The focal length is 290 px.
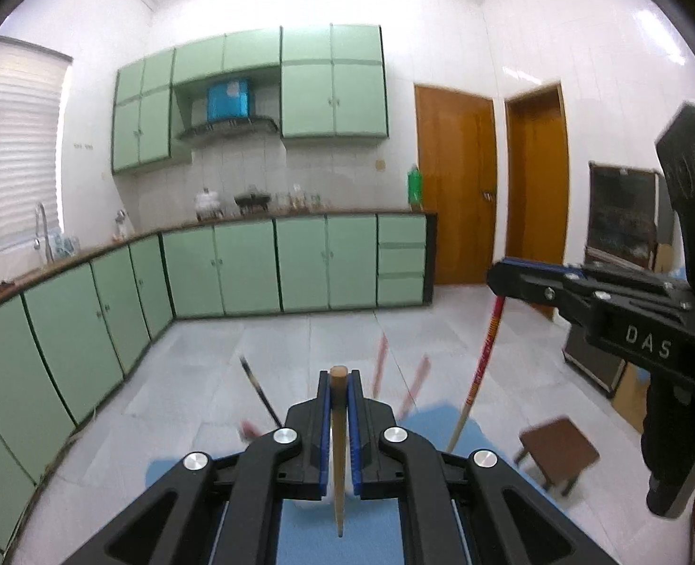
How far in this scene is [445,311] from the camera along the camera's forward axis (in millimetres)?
2228

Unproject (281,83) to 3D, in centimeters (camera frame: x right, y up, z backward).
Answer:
(-46.6, 148.1, -173.4)

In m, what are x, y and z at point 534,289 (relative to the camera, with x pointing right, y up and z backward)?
(0.087, -0.002, -0.114)

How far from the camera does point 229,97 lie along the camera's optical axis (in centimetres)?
183.9

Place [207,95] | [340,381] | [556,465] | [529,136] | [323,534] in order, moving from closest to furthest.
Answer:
[340,381] → [323,534] → [556,465] → [207,95] → [529,136]

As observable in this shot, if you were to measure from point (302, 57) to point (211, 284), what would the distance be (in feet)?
6.205

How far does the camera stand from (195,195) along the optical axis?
7.588 ft

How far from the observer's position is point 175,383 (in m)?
1.328

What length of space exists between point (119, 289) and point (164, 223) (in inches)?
49.00

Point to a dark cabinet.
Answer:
(622, 228)

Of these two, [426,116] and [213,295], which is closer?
[213,295]

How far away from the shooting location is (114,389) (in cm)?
118.1

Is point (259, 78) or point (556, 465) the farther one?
point (259, 78)

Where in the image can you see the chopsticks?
[256,384]

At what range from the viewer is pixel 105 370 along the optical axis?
1.094 metres

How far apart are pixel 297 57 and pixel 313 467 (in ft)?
7.882

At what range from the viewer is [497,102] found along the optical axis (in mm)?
2262

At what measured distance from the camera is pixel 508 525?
0.124ft

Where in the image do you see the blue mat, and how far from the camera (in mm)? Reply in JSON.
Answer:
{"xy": [433, 420], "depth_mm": 485}

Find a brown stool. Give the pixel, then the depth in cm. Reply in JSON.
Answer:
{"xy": [558, 448], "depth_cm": 60.1}

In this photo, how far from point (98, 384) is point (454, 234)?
3.030 m

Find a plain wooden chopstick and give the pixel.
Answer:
[338, 479]
